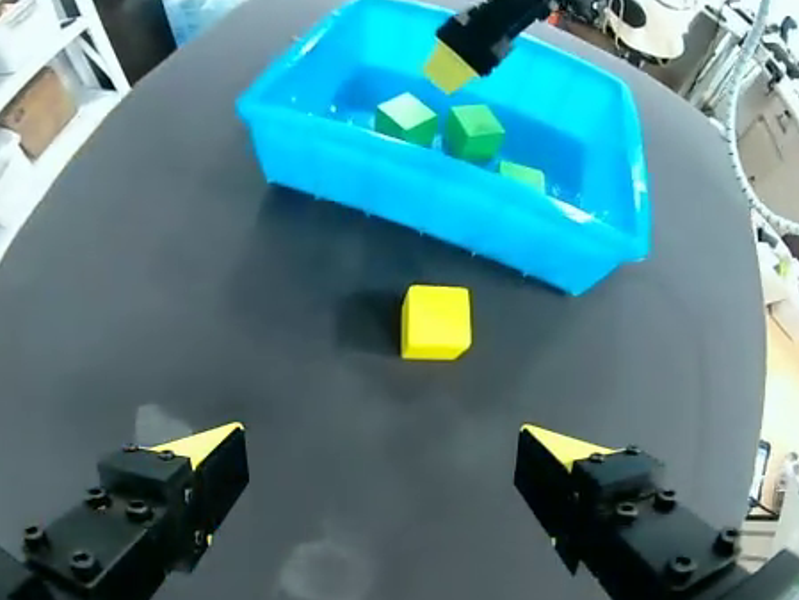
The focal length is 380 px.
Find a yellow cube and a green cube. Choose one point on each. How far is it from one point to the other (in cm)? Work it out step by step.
Yellow cube: at (436, 312), depth ≈ 17.8 cm
Green cube: at (404, 118), depth ≈ 22.1 cm
Gap in the image plane ≈ 12.2 cm
Depth gap = 22.1 - 17.8 = 4.3 cm
Straight-line distance = sqrt(gap in the image plane^2 + depth gap^2) = sqrt(12.2^2 + 4.3^2) = 12.9 cm
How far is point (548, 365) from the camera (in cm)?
20.4
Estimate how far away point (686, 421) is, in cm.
19.2
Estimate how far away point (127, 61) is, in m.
1.036
